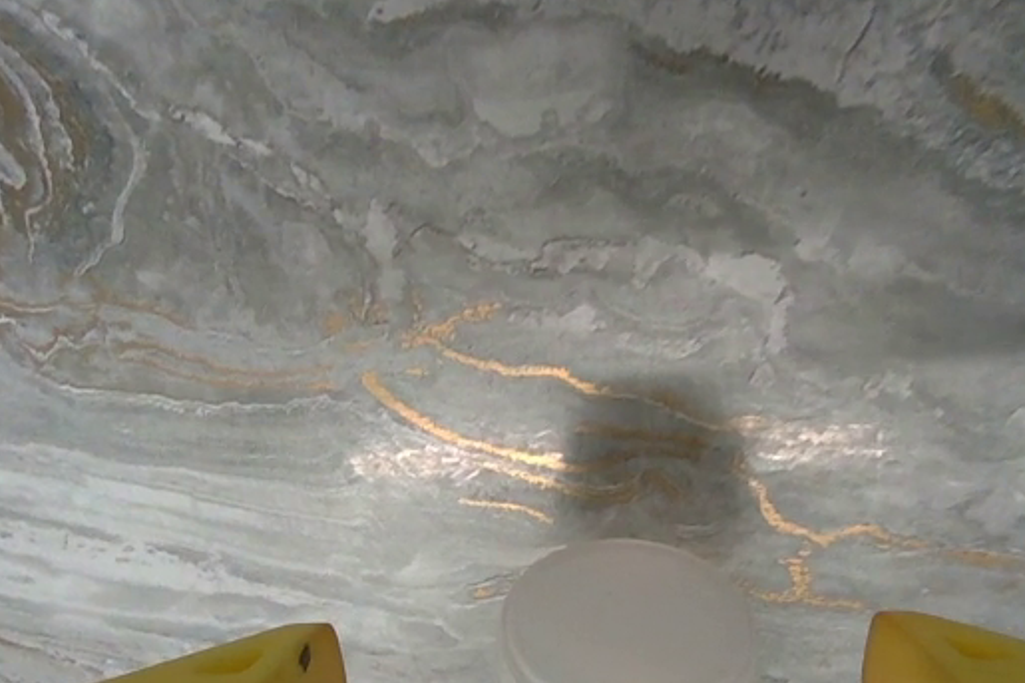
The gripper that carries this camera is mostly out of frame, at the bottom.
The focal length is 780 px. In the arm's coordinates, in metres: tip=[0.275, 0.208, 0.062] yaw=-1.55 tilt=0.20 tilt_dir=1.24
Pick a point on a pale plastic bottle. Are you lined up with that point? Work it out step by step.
Pale plastic bottle: at (625, 660)
Going straight down, the gripper lands at: (651, 461)
Offset right in the image ~ 0.001 m
Offset up in the image ~ -0.016 m
Image right, in the arm's axes = (cos(yaw), sin(yaw)) = (cos(-1.55), sin(-1.55)) = (0.021, -1.000)
Image up, in the arm's axes = (-sin(yaw), cos(yaw)) = (1.000, 0.021)
Move = offset right * image right + offset up * image up = 0.001 * (0.021, -1.000) + (-0.016) * (1.000, 0.021) = (-0.016, -0.001) m
Goal = tip + move = (0.275, 0.208) + (-0.016, -0.001) = (0.259, 0.207) m
Distance to move = sqrt((-0.016)**2 + (-0.001)**2) = 0.016 m
Lined up (within 0.02 m)? 0.016 < 0.02, so yes
